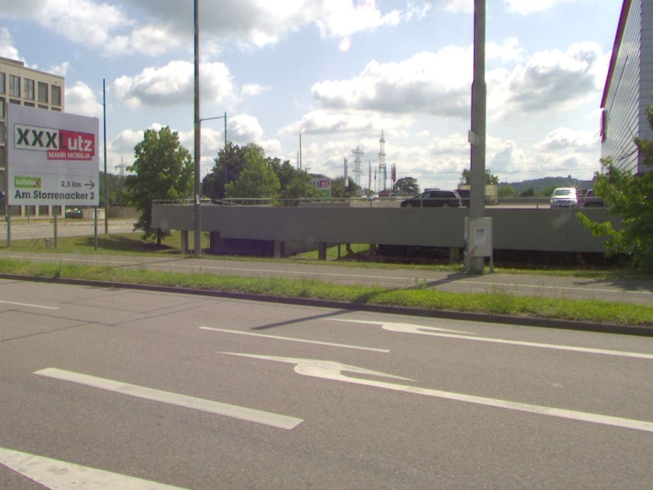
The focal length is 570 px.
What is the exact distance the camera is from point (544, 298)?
1002 cm

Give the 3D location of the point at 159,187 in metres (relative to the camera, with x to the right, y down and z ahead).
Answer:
(-12.42, -4.13, 40.65)

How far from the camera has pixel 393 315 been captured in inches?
374

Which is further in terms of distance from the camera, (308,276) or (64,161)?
(64,161)

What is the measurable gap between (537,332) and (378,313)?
2436 millimetres

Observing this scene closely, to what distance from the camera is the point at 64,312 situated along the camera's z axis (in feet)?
29.2

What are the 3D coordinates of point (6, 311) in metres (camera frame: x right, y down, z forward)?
(-5.36, 1.08, 8.94)

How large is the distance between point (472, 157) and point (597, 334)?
6094 millimetres

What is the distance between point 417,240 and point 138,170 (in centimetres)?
2647

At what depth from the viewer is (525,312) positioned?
937cm

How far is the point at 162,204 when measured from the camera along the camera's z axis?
35675 mm

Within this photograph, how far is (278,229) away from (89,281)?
10.1 m

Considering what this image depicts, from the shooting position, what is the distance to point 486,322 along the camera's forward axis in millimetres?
9048

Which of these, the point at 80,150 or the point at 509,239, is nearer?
the point at 509,239

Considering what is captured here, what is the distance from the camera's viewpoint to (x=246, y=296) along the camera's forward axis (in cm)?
1100

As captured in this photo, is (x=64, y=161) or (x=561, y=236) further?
(x=64, y=161)

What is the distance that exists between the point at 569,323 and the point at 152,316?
624 cm

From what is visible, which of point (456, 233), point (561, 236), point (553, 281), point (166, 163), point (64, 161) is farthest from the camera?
point (166, 163)

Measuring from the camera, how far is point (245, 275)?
13.5 meters

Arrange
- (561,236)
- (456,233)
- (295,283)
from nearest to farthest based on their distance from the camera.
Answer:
(295,283)
(561,236)
(456,233)

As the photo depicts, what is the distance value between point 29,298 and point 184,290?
3052 mm

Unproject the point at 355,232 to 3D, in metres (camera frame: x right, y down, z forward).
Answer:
(0.99, -0.44, 20.97)

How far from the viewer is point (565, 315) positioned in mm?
8926
